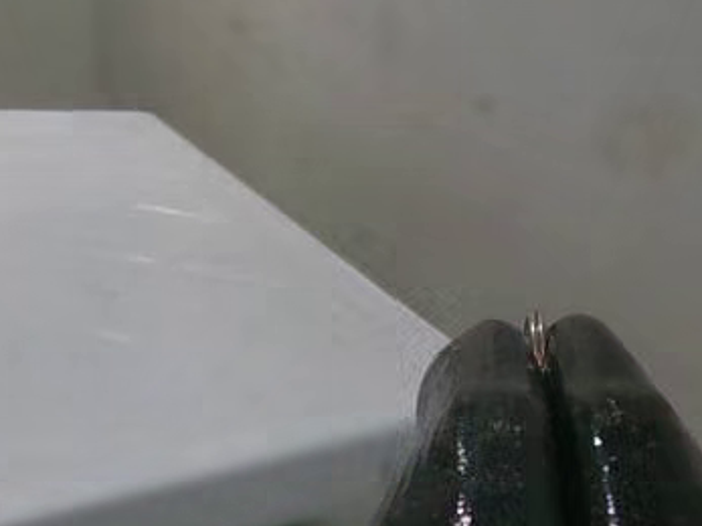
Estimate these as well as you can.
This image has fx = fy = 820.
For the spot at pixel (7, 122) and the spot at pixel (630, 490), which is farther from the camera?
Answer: spot at pixel (7, 122)
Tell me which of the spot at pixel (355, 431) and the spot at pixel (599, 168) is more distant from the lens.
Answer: spot at pixel (599, 168)
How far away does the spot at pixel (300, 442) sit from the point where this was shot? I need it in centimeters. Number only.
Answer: 39.0
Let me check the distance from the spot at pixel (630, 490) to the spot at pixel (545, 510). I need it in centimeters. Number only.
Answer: 0.7
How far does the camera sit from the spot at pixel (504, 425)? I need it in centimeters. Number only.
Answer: 6.9
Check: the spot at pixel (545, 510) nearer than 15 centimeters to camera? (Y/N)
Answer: Y
